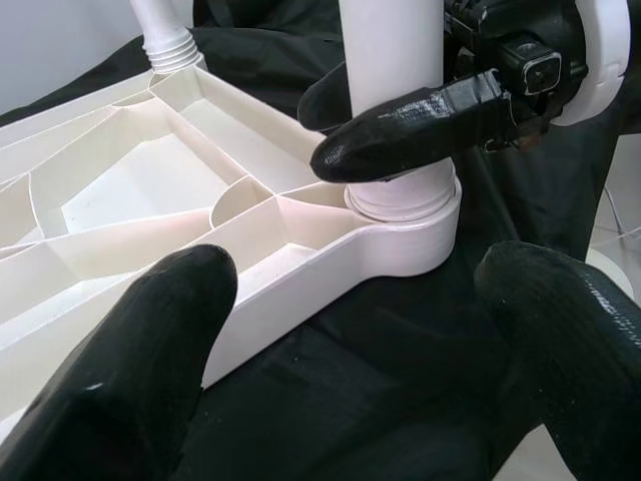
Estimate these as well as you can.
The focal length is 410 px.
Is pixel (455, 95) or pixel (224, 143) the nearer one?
Pixel (455, 95).

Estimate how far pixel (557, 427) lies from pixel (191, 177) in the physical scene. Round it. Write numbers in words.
Nineteen centimetres.

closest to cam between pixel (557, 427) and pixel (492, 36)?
Pixel (557, 427).

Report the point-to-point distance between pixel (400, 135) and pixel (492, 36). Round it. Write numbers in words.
Four centimetres.

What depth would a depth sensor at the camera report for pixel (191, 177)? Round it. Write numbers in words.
Twenty-one centimetres.

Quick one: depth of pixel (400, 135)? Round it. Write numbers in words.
Eleven centimetres.

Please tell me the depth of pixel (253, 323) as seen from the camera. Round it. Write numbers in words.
Thirteen centimetres.

